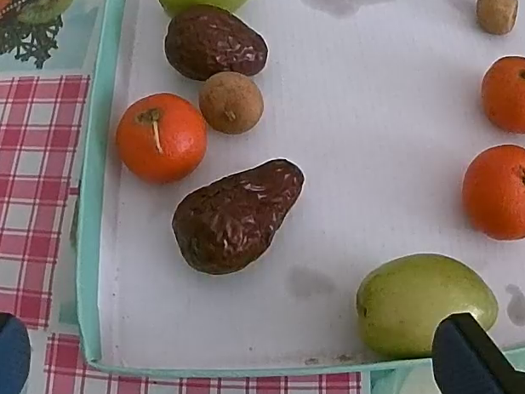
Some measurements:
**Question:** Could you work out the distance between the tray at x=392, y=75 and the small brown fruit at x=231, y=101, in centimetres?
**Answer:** I'd say 8.1 cm.

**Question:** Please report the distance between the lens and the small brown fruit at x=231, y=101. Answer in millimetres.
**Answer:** Estimated at 202 mm.

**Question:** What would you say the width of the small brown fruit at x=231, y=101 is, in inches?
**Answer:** 1.0 in wide.

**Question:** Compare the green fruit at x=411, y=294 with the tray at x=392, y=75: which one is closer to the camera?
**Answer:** the green fruit

